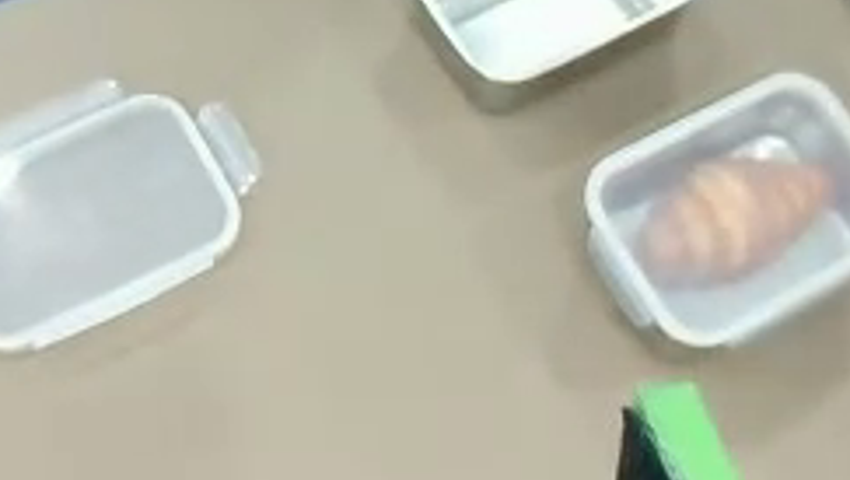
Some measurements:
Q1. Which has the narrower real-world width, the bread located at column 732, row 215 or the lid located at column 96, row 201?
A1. the bread

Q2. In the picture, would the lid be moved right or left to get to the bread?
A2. right

